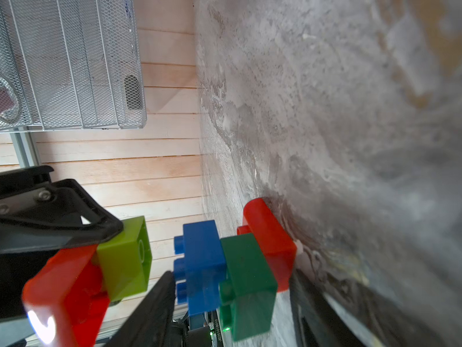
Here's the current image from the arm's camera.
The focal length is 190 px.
Suppose two grippers wait at opposite side edges of the image. Which one, right or left, has the shorter reach to the red lego brick at <65, 298>?
=> Left.
Suppose a fan blew on the lime green brick at <125, 257> from the side that faces away from the centre of the picture. Which way would it get pushed, right or left?
=> Right.
Starting your eye at the lime green brick at <125, 257> in the image and moving it to the blue brick at <202, 265>, does your gaze move right or left?
=> Right.
If a card slides sideways across the lens and the red lego brick at <65, 298> is still visible after the blue brick at <202, 265> is hidden, which side did the card come from, left or right?
=> Right.
